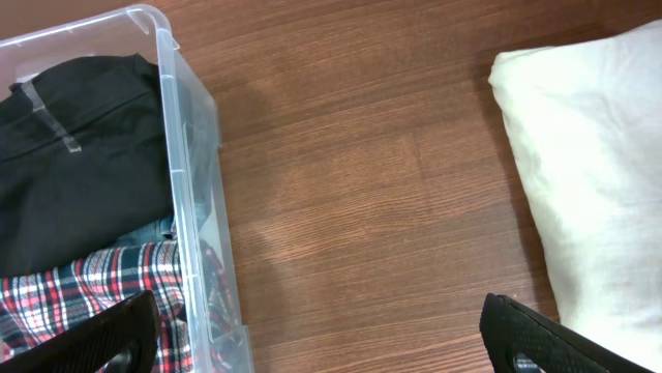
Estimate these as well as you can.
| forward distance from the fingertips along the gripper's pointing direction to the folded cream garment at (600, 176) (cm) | 22.0 |
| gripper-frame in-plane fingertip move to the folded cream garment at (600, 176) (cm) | right: 25.7, down: 5.2 |
